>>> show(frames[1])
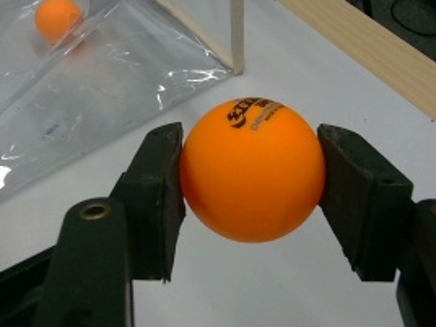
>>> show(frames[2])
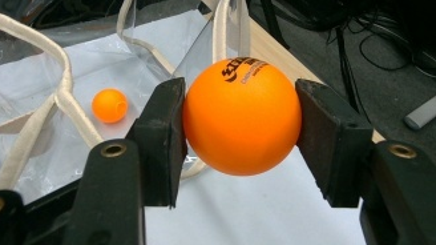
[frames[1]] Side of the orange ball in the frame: left.
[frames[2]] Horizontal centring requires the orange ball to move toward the right.
